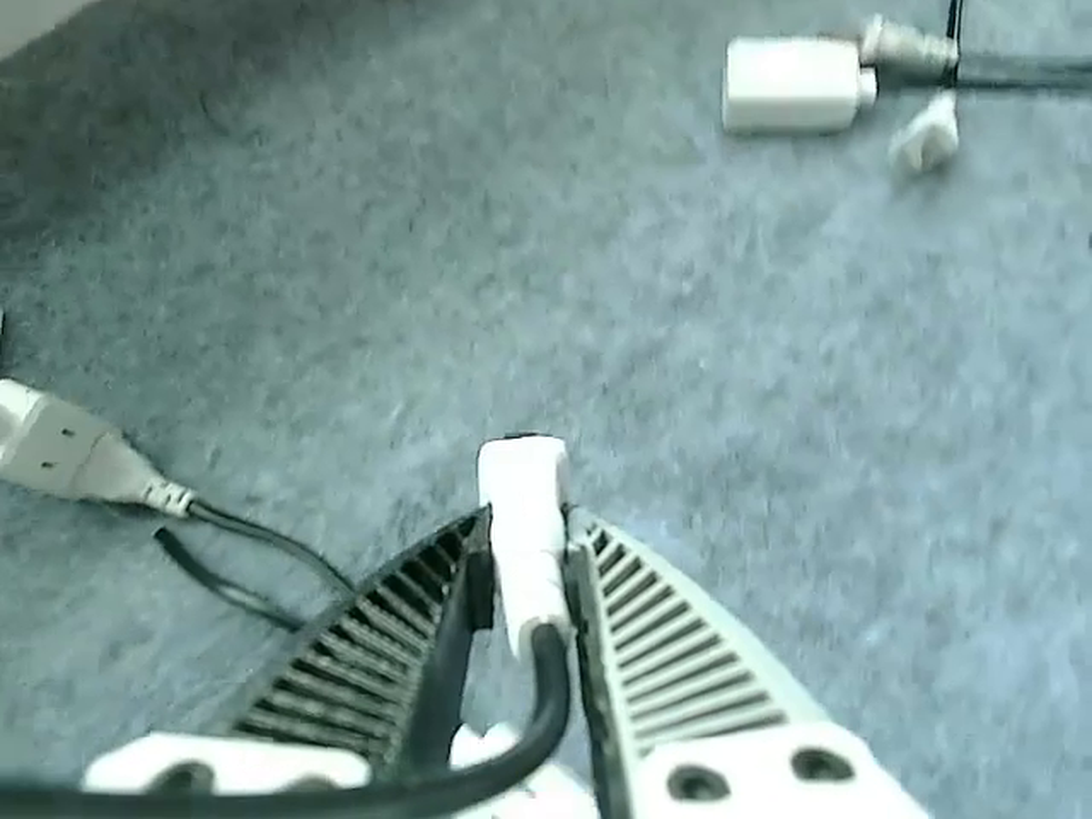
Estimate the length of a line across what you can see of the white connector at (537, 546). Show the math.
True size ≈ 1.2 cm
Edges: (491, 547), (563, 546)
Size in pixels = √((563 − 491)² + (547 − 546)²) = 72 px
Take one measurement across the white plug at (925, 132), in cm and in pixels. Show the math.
True size ≈ 2.2 cm
Edges: (912, 118), (951, 158)
Size in pixels = √((951 − 912)² + (158 − 118)²) = 56 px
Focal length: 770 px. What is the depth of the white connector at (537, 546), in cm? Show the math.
Depth = focal length × true size / size in pixels = 770 × 1.2 / 72 = 12.8 cm
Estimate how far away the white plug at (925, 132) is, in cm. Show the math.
Depth = focal length × true size / size in pixels = 770 × 2.2 / 56 = 30.3 cm
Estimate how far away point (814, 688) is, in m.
0.244
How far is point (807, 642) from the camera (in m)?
0.248
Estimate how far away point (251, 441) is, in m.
0.285
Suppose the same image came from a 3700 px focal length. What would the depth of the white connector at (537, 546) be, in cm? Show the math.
Depth = focal length × true size / size in pixels = 3700 × 1.2 / 72 = 61.7 cm
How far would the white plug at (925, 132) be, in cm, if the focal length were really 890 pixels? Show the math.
Depth = focal length × true size / size in pixels = 890 × 2.2 / 56 = 35.0 cm
